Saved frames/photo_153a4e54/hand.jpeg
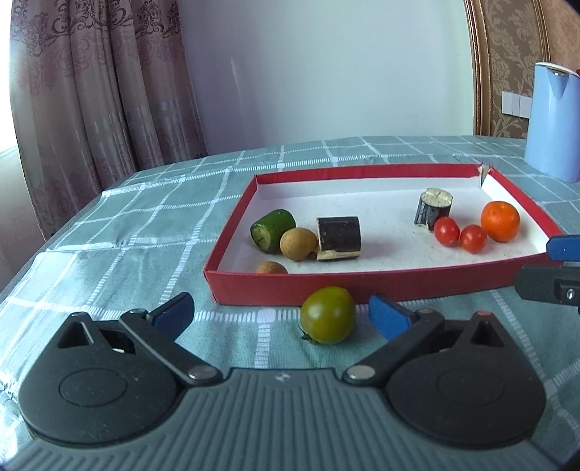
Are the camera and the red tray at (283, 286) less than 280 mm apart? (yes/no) yes
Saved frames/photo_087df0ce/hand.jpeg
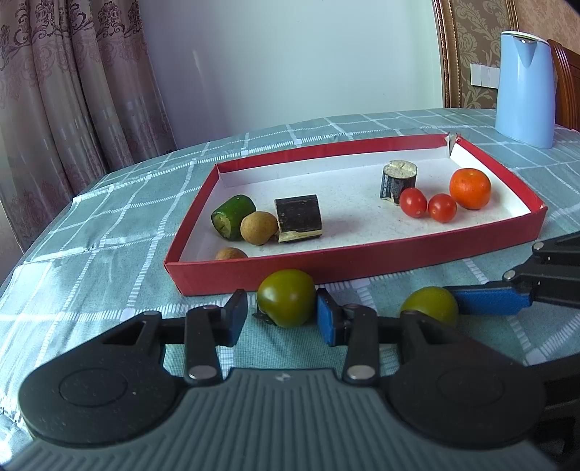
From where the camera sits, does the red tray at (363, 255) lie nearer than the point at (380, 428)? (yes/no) no
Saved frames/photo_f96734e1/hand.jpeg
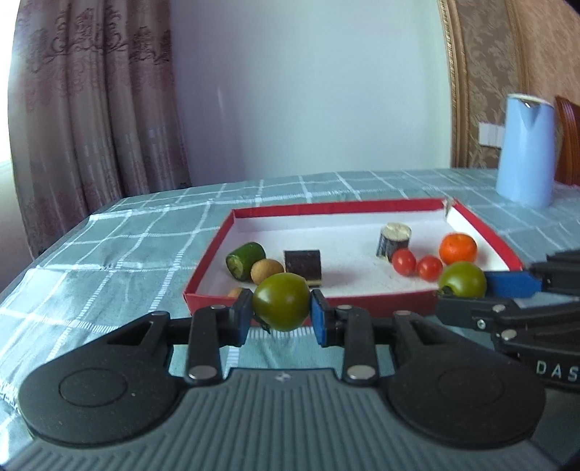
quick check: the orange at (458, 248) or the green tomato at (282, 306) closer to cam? green tomato
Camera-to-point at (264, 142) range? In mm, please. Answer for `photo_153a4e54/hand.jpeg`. 1185
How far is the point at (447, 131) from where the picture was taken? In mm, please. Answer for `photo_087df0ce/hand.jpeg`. 408
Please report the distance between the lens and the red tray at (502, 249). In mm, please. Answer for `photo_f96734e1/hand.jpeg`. 224
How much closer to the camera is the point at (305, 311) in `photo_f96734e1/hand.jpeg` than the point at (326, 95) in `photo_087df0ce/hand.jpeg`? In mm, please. 864
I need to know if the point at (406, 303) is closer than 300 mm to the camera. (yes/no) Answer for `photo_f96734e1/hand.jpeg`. yes
